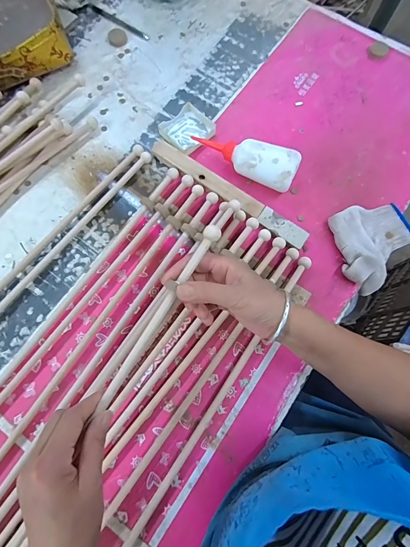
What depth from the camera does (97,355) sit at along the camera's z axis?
42.5 cm

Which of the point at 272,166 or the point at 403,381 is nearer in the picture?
the point at 403,381

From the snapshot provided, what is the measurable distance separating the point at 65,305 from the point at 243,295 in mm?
284

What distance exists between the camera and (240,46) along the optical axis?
1.896 feet

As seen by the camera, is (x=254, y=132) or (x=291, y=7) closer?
(x=254, y=132)

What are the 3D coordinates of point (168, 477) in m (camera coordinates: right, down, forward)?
(-0.047, 0.262, 0.384)

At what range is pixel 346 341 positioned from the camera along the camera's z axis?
1.068ft

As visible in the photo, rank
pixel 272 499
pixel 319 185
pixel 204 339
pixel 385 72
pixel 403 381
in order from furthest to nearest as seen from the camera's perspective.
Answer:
pixel 385 72 → pixel 319 185 → pixel 204 339 → pixel 403 381 → pixel 272 499

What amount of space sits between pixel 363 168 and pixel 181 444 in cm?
51.6

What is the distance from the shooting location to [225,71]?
56.2 cm

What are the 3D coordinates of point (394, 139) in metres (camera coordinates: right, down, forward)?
(0.333, -0.236, 0.525)

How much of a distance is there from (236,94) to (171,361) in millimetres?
485

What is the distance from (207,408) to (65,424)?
0.20 metres

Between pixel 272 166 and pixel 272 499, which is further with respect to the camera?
pixel 272 166

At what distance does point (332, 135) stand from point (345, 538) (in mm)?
548

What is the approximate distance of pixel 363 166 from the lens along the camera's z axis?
0.51m

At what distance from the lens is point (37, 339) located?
0.43m

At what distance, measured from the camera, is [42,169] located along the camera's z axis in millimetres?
508

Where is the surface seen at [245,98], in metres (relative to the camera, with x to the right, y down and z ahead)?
(0.075, -0.322, 0.547)

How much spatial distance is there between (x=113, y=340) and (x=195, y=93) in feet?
1.51

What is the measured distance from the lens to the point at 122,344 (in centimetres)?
42.8

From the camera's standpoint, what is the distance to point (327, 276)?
1.503ft

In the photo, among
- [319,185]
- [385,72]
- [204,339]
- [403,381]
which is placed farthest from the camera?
[385,72]
